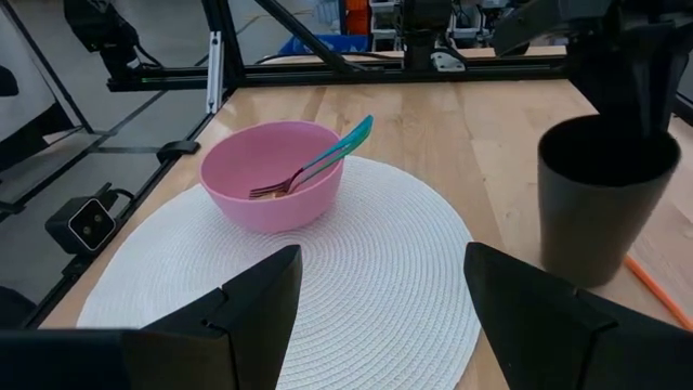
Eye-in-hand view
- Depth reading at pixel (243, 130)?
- 38.8 centimetres
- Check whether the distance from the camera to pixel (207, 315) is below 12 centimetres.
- yep
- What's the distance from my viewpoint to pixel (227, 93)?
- 67.6 centimetres
